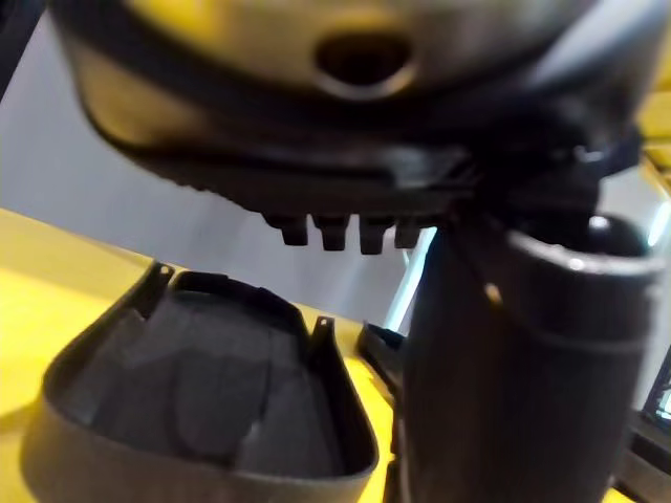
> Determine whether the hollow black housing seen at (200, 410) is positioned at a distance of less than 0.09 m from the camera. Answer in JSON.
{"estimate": false}
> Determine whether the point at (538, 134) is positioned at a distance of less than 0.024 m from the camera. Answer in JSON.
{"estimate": false}
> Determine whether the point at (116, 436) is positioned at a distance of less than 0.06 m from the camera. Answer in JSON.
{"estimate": false}
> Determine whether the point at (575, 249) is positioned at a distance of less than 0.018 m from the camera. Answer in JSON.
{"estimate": false}
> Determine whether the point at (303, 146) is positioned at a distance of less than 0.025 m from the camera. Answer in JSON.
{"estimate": false}
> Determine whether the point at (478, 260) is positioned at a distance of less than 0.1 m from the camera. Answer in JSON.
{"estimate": true}
